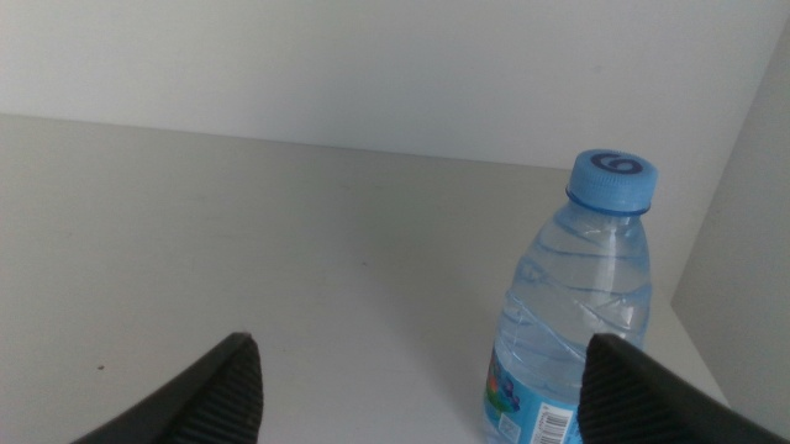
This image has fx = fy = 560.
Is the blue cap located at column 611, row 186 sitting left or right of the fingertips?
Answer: Right, that's it.
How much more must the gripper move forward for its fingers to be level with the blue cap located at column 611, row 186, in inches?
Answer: Approx. 3.8 inches.
